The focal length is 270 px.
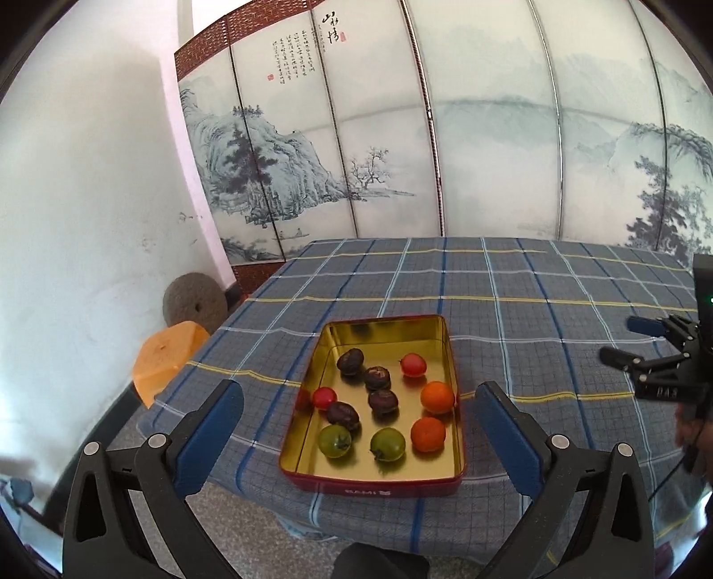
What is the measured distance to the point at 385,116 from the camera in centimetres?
90.6

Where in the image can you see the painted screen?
[312, 49]

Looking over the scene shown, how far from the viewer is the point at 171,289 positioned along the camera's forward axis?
137.2 centimetres

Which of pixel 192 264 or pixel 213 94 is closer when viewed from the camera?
pixel 213 94

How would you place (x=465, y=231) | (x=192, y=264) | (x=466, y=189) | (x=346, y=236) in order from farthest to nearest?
(x=192, y=264)
(x=346, y=236)
(x=465, y=231)
(x=466, y=189)

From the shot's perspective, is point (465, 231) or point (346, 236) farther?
point (346, 236)

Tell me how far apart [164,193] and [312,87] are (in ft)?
3.575

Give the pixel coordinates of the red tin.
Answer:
(379,483)

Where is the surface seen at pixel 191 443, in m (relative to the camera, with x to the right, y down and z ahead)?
(-0.049, 0.042, 0.062)

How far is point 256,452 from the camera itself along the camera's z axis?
0.934ft

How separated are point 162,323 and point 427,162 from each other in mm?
1664

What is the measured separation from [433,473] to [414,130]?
41.21 inches

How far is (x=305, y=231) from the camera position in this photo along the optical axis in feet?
4.793

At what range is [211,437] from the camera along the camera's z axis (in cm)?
7.4

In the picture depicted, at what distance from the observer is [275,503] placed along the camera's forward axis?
0.230 meters

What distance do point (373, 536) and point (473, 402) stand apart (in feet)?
0.618

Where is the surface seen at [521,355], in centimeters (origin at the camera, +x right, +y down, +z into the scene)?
(23.3, 7.7, 33.4)

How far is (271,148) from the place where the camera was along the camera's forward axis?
4.000ft

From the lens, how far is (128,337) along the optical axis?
44.94 inches
